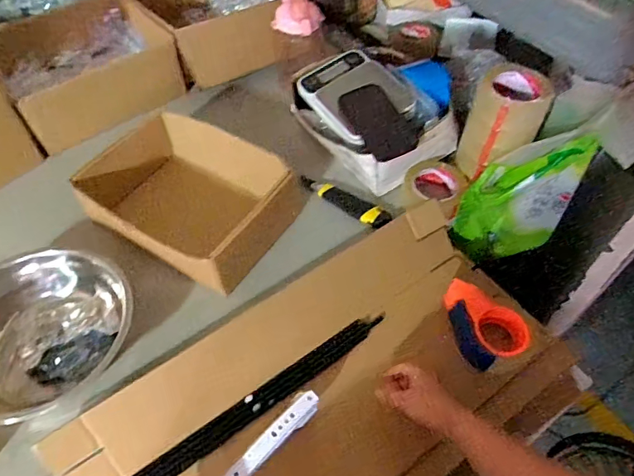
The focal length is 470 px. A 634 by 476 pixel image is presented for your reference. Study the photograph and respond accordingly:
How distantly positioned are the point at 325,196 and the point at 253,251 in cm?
18.8

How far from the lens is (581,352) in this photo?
92.9 cm

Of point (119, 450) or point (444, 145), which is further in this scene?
point (444, 145)

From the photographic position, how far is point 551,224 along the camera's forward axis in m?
0.886

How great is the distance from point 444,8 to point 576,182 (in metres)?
0.692

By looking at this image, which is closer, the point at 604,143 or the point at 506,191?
the point at 604,143

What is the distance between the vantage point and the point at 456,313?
2.385 feet

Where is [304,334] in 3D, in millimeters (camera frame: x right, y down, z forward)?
(-18, 141, 679)

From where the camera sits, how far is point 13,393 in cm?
63.5

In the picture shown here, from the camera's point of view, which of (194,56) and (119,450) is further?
(194,56)

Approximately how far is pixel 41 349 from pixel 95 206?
0.711 ft

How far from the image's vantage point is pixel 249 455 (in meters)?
0.575

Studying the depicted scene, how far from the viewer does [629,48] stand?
0.629 metres

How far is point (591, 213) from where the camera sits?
2.634 ft

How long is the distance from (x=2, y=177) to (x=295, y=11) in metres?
0.633

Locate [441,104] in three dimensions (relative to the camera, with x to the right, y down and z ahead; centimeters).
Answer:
(23.4, -25.1, 89.3)

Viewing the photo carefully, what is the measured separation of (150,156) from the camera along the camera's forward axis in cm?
89.4

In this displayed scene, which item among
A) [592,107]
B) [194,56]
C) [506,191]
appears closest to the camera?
[592,107]

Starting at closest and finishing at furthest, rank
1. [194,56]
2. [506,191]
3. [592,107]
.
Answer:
[592,107], [506,191], [194,56]

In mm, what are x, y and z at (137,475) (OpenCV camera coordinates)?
(-236, 313, 613)

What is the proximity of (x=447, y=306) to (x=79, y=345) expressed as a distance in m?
0.542

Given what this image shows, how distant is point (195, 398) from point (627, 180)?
71.7 cm

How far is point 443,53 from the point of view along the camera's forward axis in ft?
3.735
